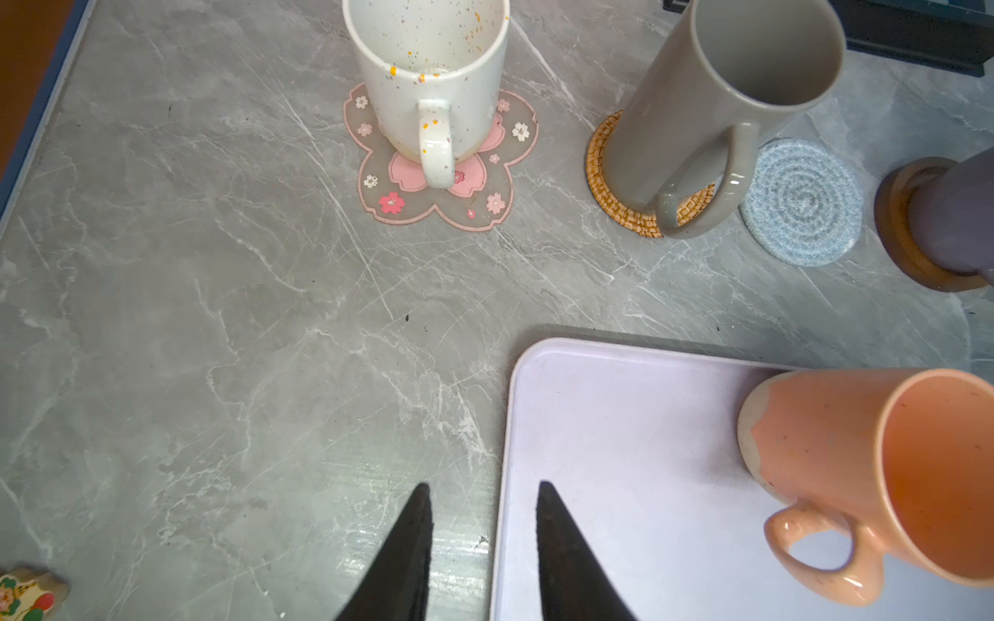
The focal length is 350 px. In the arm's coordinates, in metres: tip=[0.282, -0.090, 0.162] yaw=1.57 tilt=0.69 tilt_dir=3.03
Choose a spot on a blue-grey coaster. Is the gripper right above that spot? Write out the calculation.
Blue-grey coaster: pixel (802, 205)
Going straight down, the gripper lands at: (462, 433)
Gap right in the picture ~ 0.278 m
Gap up in the picture ~ 0.163 m
Picture right, in the arm's axes = (cos(yaw), sin(yaw)) = (cos(1.57), sin(1.57)) = (0.001, 1.000)
Picture up, in the arm's axes = (-sin(yaw), cos(yaw)) = (-1.000, 0.001)
Move = gap right * picture right + gap up * picture up = 0.278 * (0.001, 1.000) + 0.163 * (-1.000, 0.001) = (-0.163, 0.278) m
New position = tip + move = (0.282, -0.090) + (-0.163, 0.278) = (0.119, 0.188) m
Length of the move = sqrt((-0.163)**2 + 0.278**2) = 0.322 m
Lined up (within 0.02 m)? 0.322 >= 0.02, so no
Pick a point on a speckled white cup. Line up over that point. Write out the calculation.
Speckled white cup: pixel (429, 48)
Going straight down, the gripper lands at: (462, 433)
Gap right in the picture ~ -0.026 m
Gap up in the picture ~ 0.261 m
Picture right, in the arm's axes = (cos(yaw), sin(yaw)) = (cos(1.57), sin(1.57)) = (0.001, 1.000)
Picture up, in the arm's axes = (-sin(yaw), cos(yaw)) = (-1.000, 0.001)
Move = gap right * picture right + gap up * picture up = -0.026 * (0.001, 1.000) + 0.261 * (-1.000, 0.001) = (-0.261, -0.026) m
New position = tip + move = (0.282, -0.090) + (-0.261, -0.026) = (0.021, -0.116) m
Length of the move = sqrt((-0.261)**2 + (-0.026)**2) = 0.262 m
Lined up before the move (within 0.02 m)? 0.262 >= 0.02, so no
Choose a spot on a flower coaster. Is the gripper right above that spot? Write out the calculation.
Flower coaster: pixel (398, 197)
Going straight down, the gripper lands at: (462, 433)
Gap right in the picture ~ -0.049 m
Gap up in the picture ~ 0.163 m
Picture right, in the arm's axes = (cos(yaw), sin(yaw)) = (cos(1.57), sin(1.57)) = (0.001, 1.000)
Picture up, in the arm's axes = (-sin(yaw), cos(yaw)) = (-1.000, 0.001)
Move = gap right * picture right + gap up * picture up = -0.049 * (0.001, 1.000) + 0.163 * (-1.000, 0.001) = (-0.163, -0.049) m
New position = tip + move = (0.282, -0.090) + (-0.163, -0.049) = (0.119, -0.139) m
Length of the move = sqrt((-0.163)**2 + (-0.049)**2) = 0.170 m
Lined up (within 0.02 m)? 0.170 >= 0.02, so no
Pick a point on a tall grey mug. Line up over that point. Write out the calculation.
Tall grey mug: pixel (747, 63)
Going straight down, the gripper lands at: (462, 433)
Gap right in the picture ~ 0.170 m
Gap up in the picture ~ 0.209 m
Picture right, in the arm's axes = (cos(yaw), sin(yaw)) = (cos(1.57), sin(1.57)) = (0.001, 1.000)
Picture up, in the arm's axes = (-sin(yaw), cos(yaw)) = (-1.000, 0.001)
Move = gap right * picture right + gap up * picture up = 0.170 * (0.001, 1.000) + 0.209 * (-1.000, 0.001) = (-0.209, 0.170) m
New position = tip + move = (0.282, -0.090) + (-0.209, 0.170) = (0.073, 0.080) m
Length of the move = sqrt((-0.209)**2 + 0.170**2) = 0.269 m
Lined up before the move (within 0.02 m)? 0.269 >= 0.02, so no
